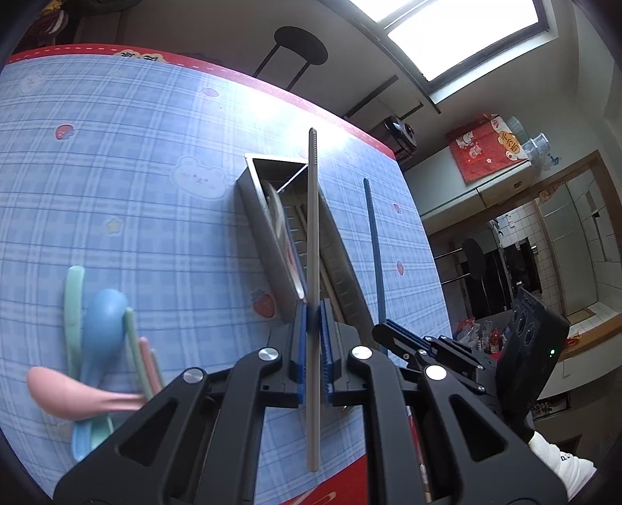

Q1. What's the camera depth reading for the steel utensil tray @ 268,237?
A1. ~232 millimeters

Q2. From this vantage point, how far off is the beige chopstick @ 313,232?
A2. ~129 millimeters

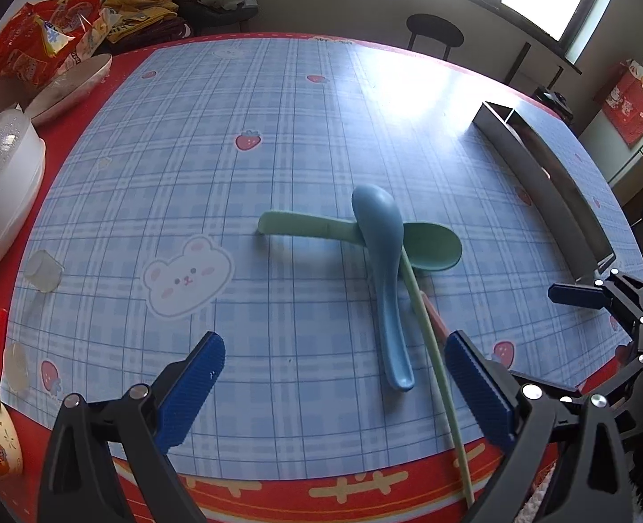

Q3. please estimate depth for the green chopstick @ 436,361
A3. ~161 millimeters

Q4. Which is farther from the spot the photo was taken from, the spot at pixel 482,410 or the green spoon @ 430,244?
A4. The green spoon @ 430,244

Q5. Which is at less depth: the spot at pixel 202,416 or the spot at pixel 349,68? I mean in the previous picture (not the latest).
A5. The spot at pixel 202,416

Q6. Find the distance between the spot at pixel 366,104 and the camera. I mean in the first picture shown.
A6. ~1296 millimeters

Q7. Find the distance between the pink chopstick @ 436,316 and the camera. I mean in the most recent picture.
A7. ~179 millimeters

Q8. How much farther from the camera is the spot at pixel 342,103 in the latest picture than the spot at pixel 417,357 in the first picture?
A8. 128 millimeters

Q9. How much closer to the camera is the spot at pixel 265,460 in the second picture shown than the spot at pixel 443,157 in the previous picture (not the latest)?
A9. 1486 millimeters

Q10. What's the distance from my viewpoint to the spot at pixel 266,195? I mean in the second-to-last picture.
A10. ~281 millimeters

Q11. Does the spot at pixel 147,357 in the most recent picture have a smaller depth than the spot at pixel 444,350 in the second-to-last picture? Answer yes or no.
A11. Yes

